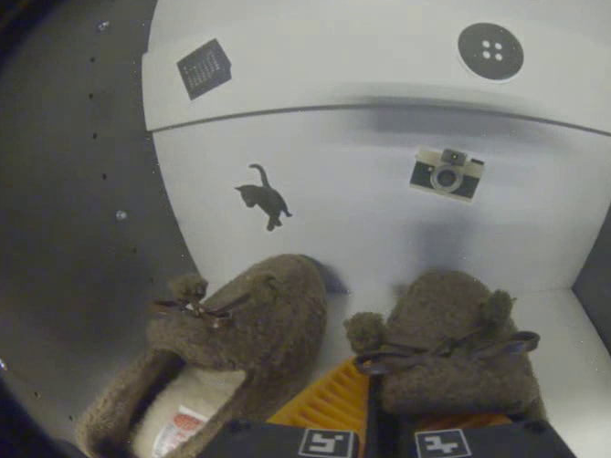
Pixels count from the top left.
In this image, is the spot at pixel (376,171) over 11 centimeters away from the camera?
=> Yes
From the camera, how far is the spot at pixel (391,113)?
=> Relative to the camera, the spot at pixel (391,113) sits at a depth of 15.9 centimeters.
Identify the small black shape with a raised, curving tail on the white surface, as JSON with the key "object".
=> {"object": "cat silhouette, apparently a sticker or print"}
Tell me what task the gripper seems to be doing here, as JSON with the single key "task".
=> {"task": "handling a pair of fuzzy slippers, possibly picking one up or putting it away"}
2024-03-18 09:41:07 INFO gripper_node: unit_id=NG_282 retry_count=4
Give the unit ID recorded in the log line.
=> The unit ID in the log line is NG_282.
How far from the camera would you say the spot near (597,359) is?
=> The distance from the camera to the spot near (597,359) comes out to 11.9 centimeters.
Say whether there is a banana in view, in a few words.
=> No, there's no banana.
